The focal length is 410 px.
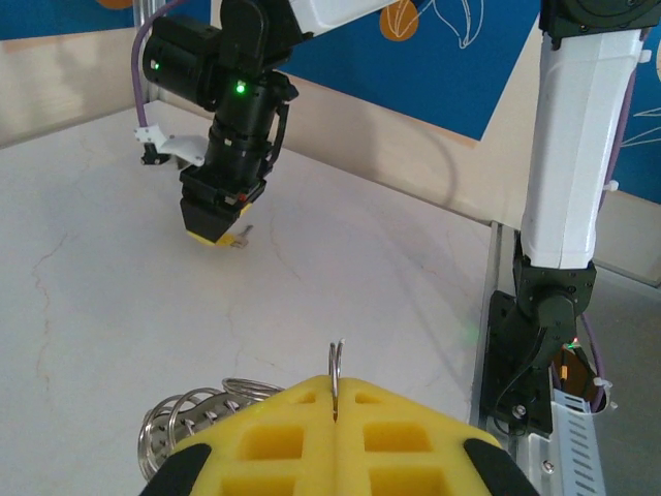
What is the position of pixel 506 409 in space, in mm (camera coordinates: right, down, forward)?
(175, 161, 401)

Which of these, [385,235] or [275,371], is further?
[385,235]

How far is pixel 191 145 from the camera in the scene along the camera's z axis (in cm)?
42.5

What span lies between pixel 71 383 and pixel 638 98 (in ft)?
2.475

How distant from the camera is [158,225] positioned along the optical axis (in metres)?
0.523

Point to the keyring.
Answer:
(335, 357)

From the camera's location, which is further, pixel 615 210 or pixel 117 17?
pixel 117 17

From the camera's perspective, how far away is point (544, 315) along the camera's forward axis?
1.265 feet

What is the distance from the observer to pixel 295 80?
73.6cm

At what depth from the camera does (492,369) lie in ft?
1.446

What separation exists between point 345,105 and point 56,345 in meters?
0.568

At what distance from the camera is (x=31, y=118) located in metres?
0.649

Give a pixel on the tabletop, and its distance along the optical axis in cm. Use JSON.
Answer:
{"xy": [341, 269], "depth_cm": 53.2}

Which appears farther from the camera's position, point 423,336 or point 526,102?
point 526,102

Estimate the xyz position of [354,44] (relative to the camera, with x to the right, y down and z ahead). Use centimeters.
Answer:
(3.9, -33.5, 66.9)

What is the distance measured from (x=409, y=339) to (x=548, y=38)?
0.314 m

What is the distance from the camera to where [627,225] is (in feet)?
2.107

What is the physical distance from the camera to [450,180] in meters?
0.719

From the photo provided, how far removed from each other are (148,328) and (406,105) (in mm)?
528
